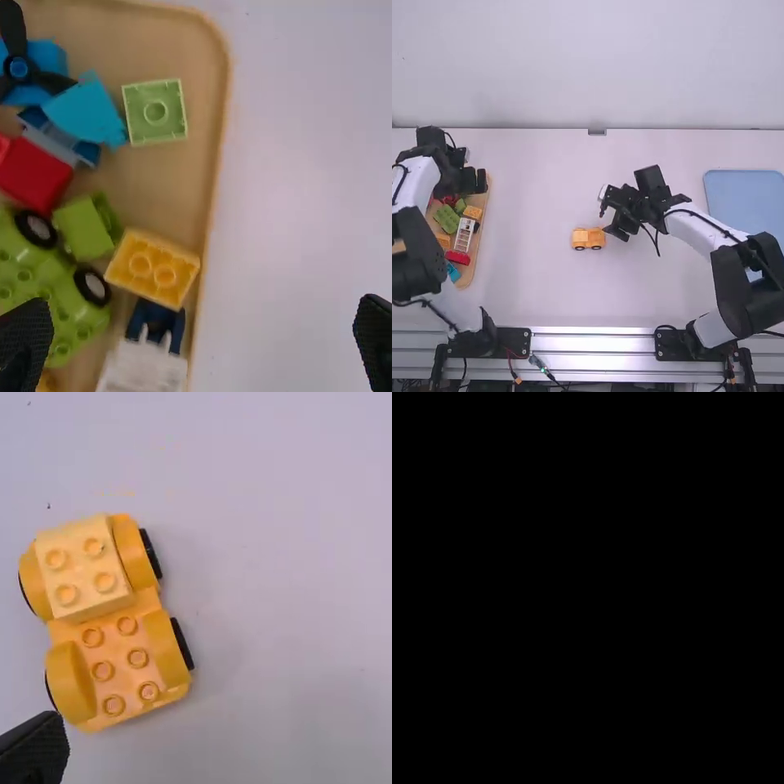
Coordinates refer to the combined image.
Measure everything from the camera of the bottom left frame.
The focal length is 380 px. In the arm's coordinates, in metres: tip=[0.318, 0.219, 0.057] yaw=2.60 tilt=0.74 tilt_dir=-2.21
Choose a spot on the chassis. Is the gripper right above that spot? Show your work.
Chassis: at (119, 667)
Going straight down, the gripper lands at: (229, 717)
Error right in the picture ≈ -0.050 m
Error up in the picture ≈ 0.023 m
Picture right, in the arm's axes = (cos(yaw), sin(yaw)) = (cos(2.60), sin(2.60)) = (-0.857, 0.516)
Picture up, in the arm's axes = (-sin(yaw), cos(yaw)) = (-0.516, -0.857)
Move = error right × picture right + error up × picture up = -0.050 × (-0.857, 0.516) + 0.023 × (-0.516, -0.857) = (0.031, -0.046) m
Target = tip + move = (0.318, 0.219) + (0.031, -0.046) = (0.349, 0.173) m
Length of the move = √(0.031² + (-0.046)²) = 0.055 m
Lined up (within 0.02 m)? 0.055 ≥ 0.02, so no
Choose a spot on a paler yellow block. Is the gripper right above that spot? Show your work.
Paler yellow block: at (85, 566)
Going straight down, the gripper lands at: (229, 717)
Error right in the picture ≈ -0.063 m
Error up in the picture ≈ 0.062 m
Picture right, in the arm's axes = (cos(yaw), sin(yaw)) = (cos(2.60), sin(2.60)) = (-0.857, 0.516)
Picture up, in the arm's axes = (-sin(yaw), cos(yaw)) = (-0.516, -0.857)
Move = error right × picture right + error up × picture up = -0.063 × (-0.857, 0.516) + 0.062 × (-0.516, -0.857) = (0.022, -0.086) m
Target = tip + move = (0.318, 0.219) + (0.022, -0.086) = (0.340, 0.133) m
Length of the move = √(0.022² + (-0.086)²) = 0.089 m
Lined up (within 0.02 m)? 0.089 ≥ 0.02, so no
